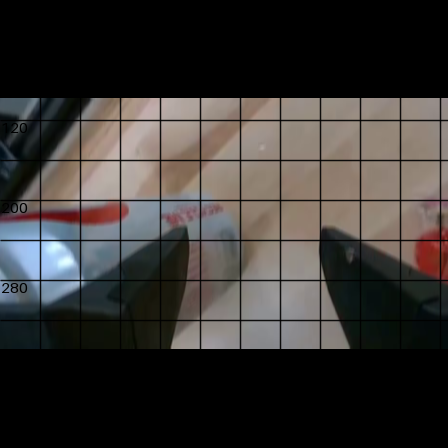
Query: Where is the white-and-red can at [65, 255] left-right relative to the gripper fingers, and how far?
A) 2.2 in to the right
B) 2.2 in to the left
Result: B
